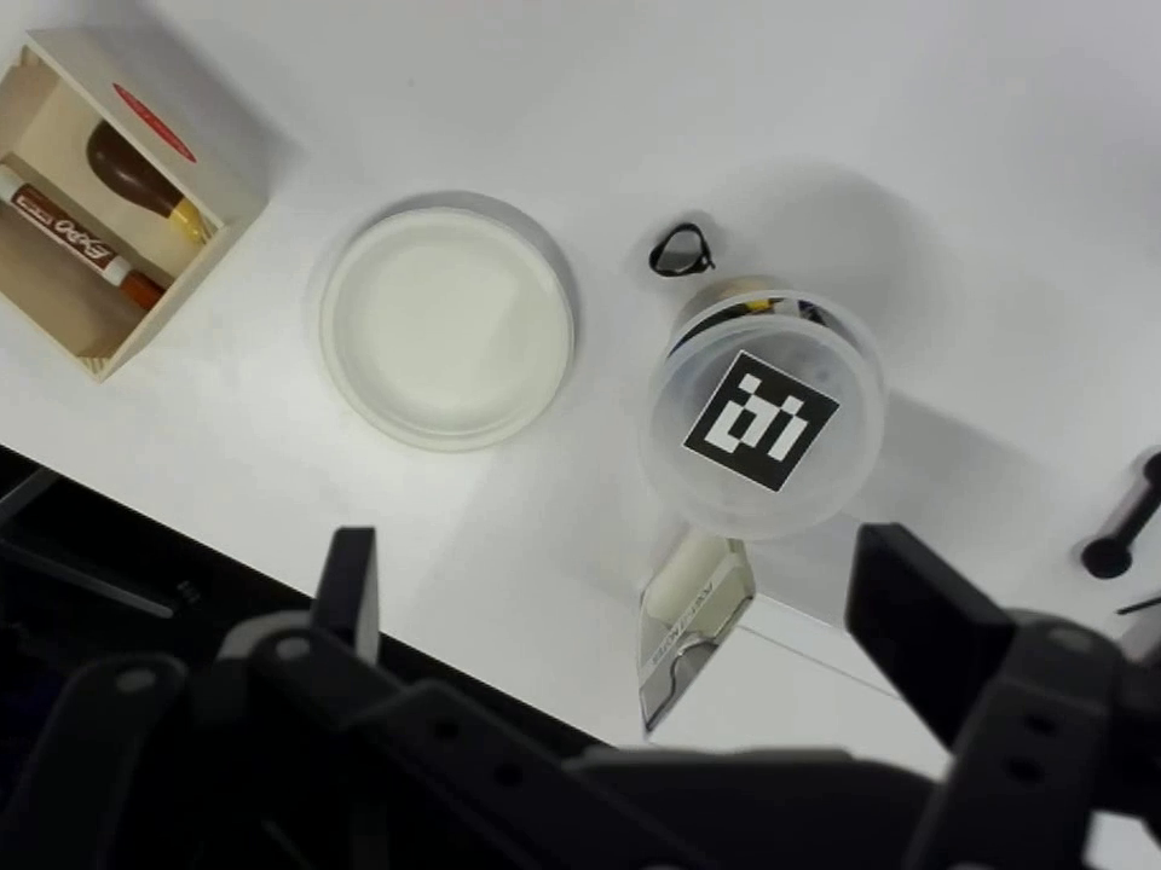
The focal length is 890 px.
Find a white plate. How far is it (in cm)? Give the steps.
Position in the image: (448, 315)
Edges: (330, 280), (561, 379)
Size in pixels = sqrt((561 - 330)**2 + (379 - 280)**2) = 251 px
Actual size ~ 14.6 cm
Depth = focal length * actual size / size in pixels = 890 * 14.6 / 251 = 51.8 cm
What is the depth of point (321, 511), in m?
0.606
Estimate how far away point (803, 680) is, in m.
0.449
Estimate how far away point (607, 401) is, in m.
0.537
